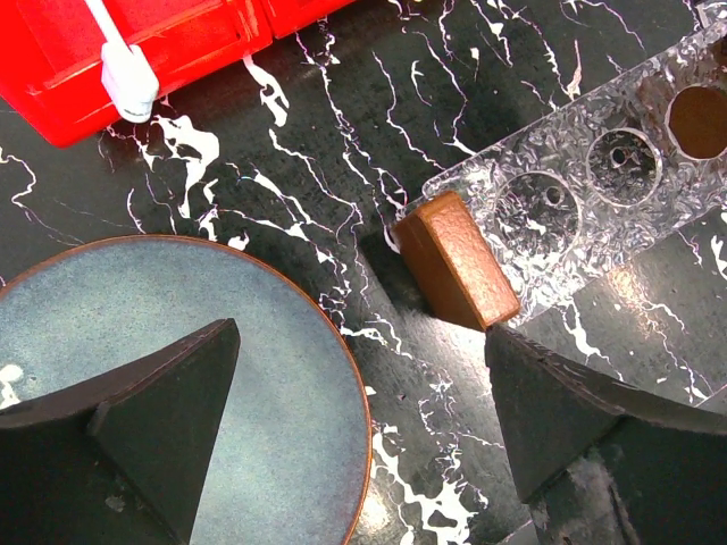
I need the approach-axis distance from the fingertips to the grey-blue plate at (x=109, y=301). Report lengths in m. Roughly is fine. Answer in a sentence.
In the gripper's forward direction, the gap from the tips to the grey-blue plate at (x=109, y=301) measures 0.05 meters.

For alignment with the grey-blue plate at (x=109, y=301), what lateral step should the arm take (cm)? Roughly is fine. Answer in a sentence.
Compared with the fingertips, the grey-blue plate at (x=109, y=301) sits off to the side by 13 centimeters left.

